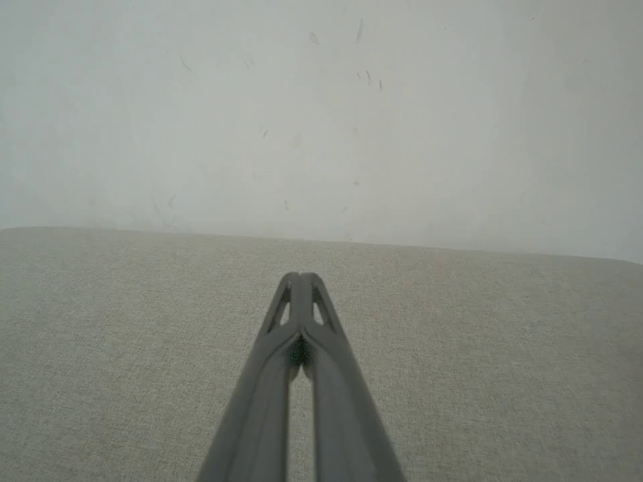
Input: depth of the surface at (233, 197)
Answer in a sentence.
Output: The camera sees the surface at (233, 197) at a depth of 61.6 cm.
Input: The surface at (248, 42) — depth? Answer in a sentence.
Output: The z-distance from the camera to the surface at (248, 42) is 49.5 cm.
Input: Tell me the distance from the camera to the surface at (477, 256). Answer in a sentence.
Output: The surface at (477, 256) appears at a camera distance of 44.1 cm.
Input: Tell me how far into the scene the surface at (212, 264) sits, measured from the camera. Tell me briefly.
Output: The depth of the surface at (212, 264) is 40.3 cm.
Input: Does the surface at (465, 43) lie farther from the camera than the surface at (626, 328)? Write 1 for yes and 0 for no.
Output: 1
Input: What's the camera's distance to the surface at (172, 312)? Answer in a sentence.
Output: In this image, the depth of the surface at (172, 312) is roughly 31.2 cm.
